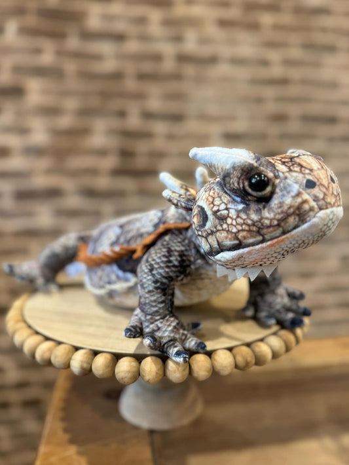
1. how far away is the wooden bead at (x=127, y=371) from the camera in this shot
39.3 centimeters
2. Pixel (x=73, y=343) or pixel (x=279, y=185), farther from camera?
Pixel (x=73, y=343)
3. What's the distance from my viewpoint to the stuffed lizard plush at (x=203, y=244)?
38.7 centimeters
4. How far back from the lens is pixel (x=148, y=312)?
41.5 centimeters
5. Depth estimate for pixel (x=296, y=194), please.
34.9 centimeters
